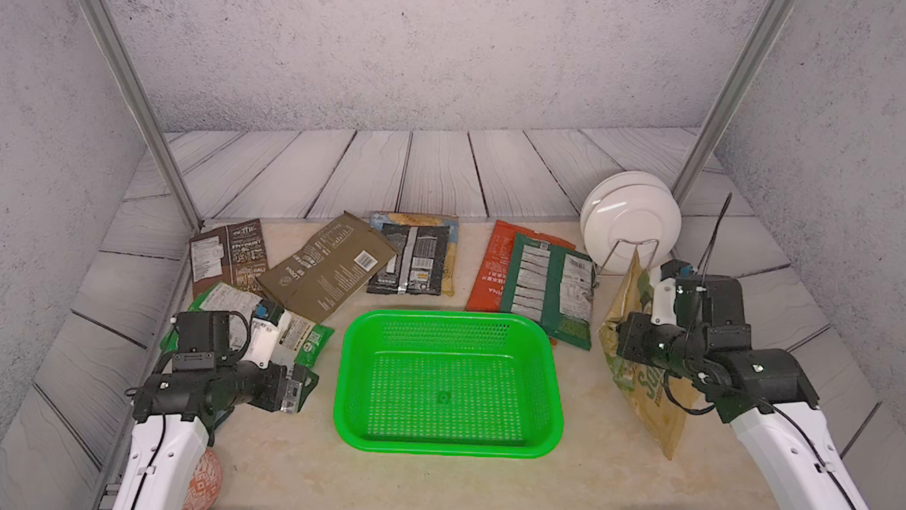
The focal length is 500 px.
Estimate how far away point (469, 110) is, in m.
1.04
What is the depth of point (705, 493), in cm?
82.3
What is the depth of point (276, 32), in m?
0.92
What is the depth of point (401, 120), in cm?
105.9
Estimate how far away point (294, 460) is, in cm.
86.2
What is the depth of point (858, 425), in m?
0.75
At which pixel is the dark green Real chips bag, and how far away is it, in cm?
(550, 282), 108.4 cm
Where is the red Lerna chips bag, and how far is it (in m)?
(487, 293), 1.077 m
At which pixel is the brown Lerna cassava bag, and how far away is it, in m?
(315, 278), 1.088 m
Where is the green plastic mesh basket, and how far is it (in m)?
(451, 382), 0.950 m
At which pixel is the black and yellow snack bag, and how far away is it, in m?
(425, 243), 1.125 m
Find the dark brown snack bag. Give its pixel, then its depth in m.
(225, 253), 1.149 m
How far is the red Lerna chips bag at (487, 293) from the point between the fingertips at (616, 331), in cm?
34.9
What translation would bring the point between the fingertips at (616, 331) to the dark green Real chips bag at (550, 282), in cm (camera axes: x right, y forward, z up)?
-0.5, 32.3, 5.8
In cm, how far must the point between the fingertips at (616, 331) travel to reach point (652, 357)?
12.7
